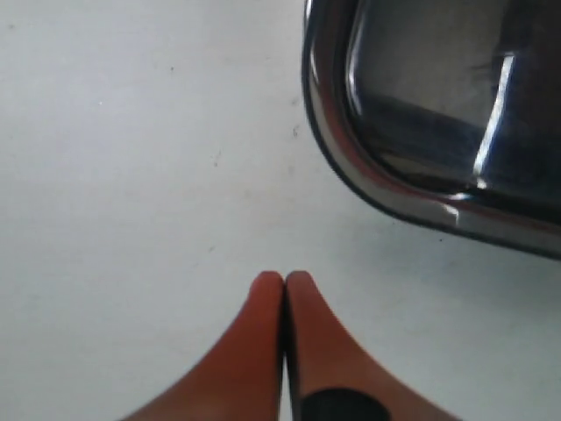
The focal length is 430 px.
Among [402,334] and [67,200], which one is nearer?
[67,200]

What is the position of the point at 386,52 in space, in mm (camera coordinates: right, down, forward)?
(44, -57, 180)

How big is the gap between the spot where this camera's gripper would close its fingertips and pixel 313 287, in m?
0.018

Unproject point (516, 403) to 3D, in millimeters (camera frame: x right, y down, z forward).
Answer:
(125, 112, 230)

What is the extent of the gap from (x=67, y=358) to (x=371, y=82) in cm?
19.4

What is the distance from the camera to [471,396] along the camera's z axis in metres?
0.228

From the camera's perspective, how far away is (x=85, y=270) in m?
0.203

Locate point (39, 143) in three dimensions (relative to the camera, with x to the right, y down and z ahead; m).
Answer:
(-0.103, -0.020, 0.187)

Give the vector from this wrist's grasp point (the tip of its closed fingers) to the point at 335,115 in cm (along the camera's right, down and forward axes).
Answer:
(2.0, -6.1, 4.5)

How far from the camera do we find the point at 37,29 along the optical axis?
17.6 centimetres

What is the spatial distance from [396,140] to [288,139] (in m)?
0.047

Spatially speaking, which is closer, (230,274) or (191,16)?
(191,16)

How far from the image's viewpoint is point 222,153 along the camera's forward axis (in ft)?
0.628

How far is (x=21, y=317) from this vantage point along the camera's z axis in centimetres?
20.7

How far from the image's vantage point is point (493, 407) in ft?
0.754

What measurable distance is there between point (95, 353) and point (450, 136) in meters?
0.196

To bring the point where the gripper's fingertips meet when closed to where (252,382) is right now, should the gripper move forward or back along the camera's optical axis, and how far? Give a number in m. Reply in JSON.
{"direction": "back", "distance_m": 0.052}

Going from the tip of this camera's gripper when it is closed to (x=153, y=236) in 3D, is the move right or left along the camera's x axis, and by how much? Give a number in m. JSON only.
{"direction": "left", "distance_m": 0.060}

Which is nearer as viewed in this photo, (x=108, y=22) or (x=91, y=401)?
(x=108, y=22)

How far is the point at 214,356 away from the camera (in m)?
0.076

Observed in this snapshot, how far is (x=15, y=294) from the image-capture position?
0.204 m

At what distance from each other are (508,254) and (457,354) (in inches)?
2.26

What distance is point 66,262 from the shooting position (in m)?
0.201

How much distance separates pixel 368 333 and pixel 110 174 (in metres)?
0.144

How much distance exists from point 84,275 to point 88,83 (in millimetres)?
88
